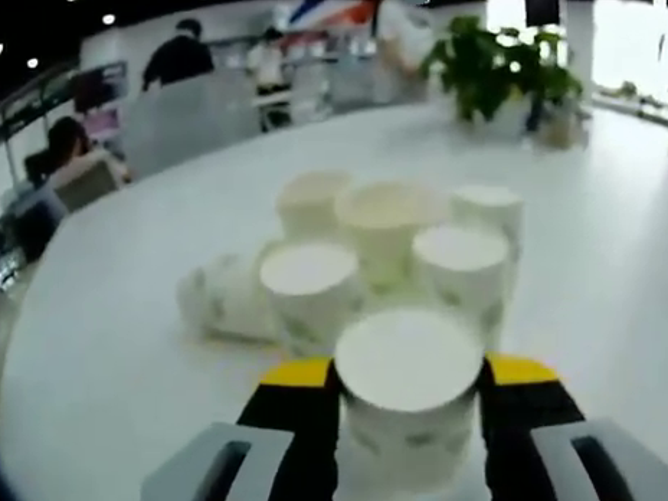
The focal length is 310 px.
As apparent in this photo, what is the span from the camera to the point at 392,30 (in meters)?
1.114

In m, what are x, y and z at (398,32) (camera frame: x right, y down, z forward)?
(0.241, -0.983, 1.114)

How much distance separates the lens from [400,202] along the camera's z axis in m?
0.203

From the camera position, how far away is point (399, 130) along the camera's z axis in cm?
75.4

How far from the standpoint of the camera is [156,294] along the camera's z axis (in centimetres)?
29.6

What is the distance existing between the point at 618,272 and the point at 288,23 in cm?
531.6

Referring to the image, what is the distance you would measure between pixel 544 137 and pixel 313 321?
0.704 m

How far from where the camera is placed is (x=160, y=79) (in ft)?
5.512

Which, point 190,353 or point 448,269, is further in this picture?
point 190,353

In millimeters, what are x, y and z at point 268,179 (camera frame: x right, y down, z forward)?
(-123, -126, 544)

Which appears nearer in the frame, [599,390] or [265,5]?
[599,390]

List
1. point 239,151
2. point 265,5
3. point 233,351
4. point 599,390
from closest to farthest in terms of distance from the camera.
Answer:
point 599,390 < point 233,351 < point 239,151 < point 265,5

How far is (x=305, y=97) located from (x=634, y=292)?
2.614 meters

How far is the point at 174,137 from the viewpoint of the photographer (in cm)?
82.3

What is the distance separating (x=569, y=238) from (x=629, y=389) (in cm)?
19.6

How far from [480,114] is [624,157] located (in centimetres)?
38.6

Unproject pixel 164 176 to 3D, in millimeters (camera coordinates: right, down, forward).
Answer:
(-476, -186, 736)

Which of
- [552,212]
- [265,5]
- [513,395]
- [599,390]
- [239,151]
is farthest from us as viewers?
[265,5]

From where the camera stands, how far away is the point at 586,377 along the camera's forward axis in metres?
0.137

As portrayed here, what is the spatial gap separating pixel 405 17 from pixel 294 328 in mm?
1497

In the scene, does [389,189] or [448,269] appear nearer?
[448,269]

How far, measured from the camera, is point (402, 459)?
101 millimetres

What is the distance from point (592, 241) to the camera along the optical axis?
0.247m
